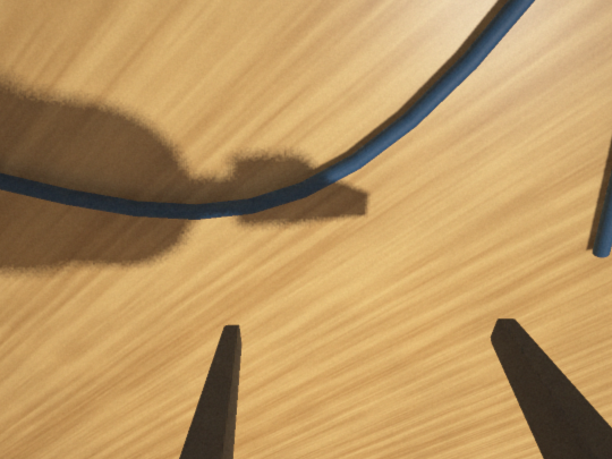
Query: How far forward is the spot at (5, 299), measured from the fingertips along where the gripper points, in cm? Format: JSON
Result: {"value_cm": 6.3}
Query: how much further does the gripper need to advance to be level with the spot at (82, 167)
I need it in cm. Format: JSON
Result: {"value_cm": 6.2}
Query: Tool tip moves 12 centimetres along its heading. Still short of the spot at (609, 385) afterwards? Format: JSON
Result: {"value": false}
